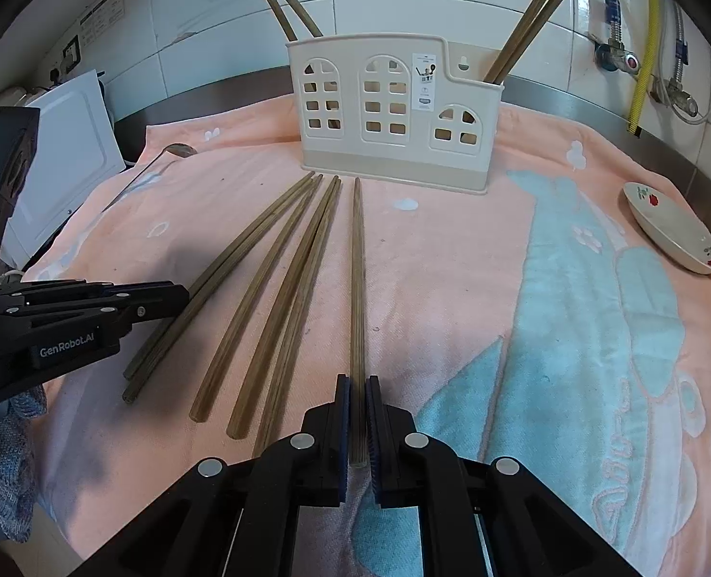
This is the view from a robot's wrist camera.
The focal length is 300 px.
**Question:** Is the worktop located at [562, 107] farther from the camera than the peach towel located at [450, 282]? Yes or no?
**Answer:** Yes

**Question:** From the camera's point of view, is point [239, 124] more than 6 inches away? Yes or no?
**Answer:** Yes

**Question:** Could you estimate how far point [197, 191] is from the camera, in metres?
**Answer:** 0.285 metres

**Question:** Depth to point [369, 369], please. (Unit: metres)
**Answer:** 0.132 metres

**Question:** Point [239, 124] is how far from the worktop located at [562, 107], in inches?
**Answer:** 18.3 inches

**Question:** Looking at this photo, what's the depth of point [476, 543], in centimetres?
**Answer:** 3.8 centimetres

